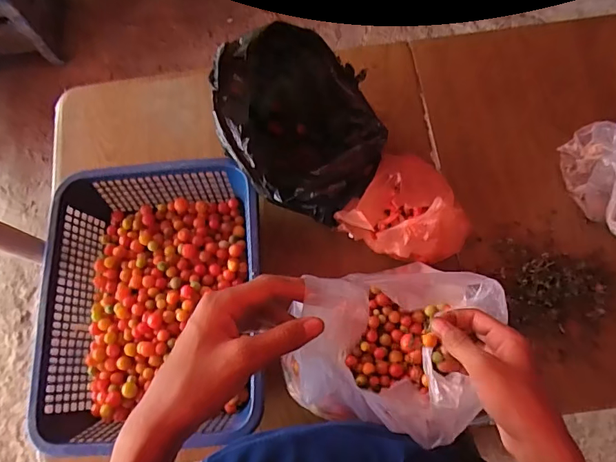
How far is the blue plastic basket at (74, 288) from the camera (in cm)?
60.2
